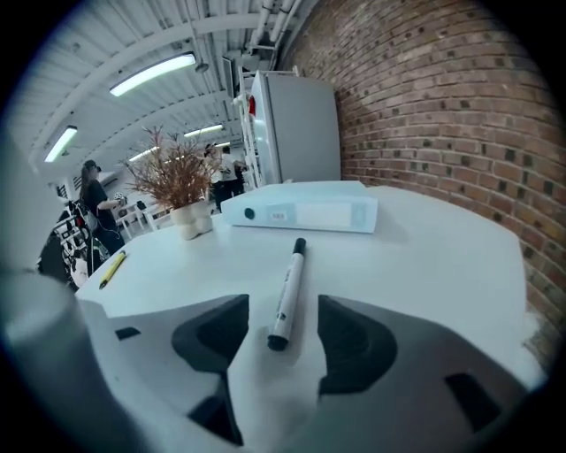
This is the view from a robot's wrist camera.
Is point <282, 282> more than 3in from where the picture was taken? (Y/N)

Y

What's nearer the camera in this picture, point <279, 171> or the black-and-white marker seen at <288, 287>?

black-and-white marker seen at <288, 287>

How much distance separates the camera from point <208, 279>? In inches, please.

6.7

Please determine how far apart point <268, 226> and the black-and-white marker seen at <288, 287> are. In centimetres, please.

16.8

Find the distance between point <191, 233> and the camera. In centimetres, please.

28.9

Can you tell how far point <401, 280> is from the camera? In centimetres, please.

12.2

